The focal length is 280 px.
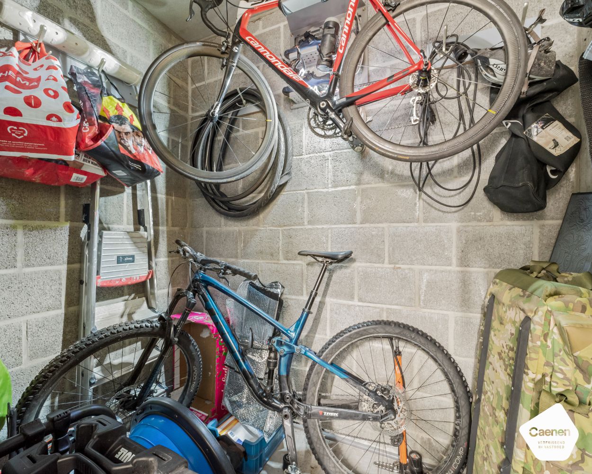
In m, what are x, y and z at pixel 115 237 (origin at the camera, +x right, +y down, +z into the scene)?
(-0.99, 0.00, 1.54)

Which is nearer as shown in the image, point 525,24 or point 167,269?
point 525,24

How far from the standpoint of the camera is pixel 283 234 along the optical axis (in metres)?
1.80

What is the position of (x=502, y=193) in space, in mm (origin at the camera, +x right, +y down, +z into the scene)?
(879, -184, 1194)

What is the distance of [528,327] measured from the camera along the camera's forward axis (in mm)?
827

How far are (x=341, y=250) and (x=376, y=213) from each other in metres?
0.29

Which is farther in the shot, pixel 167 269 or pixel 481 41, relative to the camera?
pixel 167 269

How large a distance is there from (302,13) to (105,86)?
3.75ft

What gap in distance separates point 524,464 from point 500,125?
1.29 metres

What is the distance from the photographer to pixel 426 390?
58.2 inches

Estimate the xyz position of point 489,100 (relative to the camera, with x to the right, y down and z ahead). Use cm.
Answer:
(91, -64, 132)

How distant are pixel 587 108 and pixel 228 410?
7.03 ft

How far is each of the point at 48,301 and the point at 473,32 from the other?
244cm

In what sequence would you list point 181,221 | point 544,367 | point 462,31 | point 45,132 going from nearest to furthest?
point 544,367, point 45,132, point 462,31, point 181,221

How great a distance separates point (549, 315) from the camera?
0.78 m

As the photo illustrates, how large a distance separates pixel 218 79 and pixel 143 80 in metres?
0.70

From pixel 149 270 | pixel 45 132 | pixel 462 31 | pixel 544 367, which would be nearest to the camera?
pixel 544 367

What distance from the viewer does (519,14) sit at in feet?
4.18

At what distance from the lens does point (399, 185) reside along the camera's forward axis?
4.97ft

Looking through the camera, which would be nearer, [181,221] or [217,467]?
[217,467]

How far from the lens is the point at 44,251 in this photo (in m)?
1.36

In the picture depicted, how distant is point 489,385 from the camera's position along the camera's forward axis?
3.51 ft

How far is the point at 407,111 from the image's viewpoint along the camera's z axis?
58.9 inches
